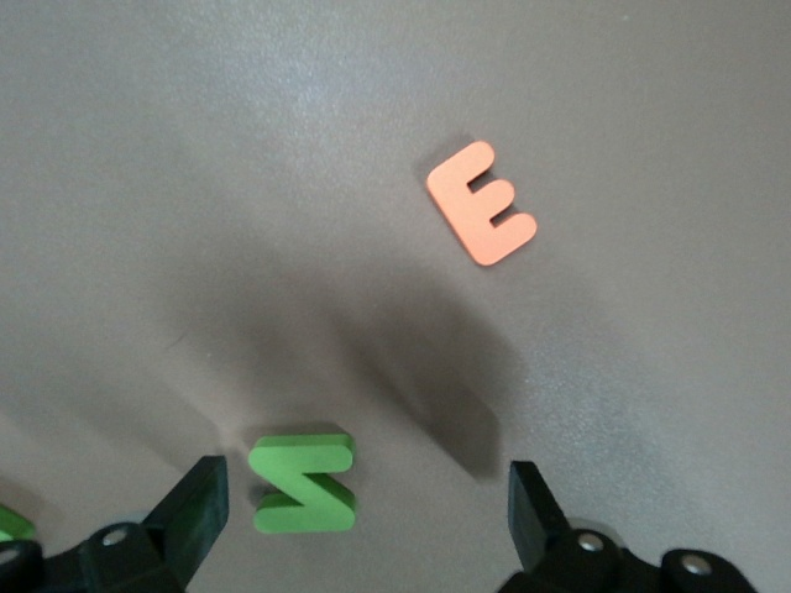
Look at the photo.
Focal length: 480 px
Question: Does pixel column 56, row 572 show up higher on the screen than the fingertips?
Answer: No.

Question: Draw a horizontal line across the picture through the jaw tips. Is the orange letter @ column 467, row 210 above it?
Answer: Yes.

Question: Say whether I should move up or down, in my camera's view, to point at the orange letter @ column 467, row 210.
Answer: Up.

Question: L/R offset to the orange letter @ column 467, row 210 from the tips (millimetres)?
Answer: 30mm right.

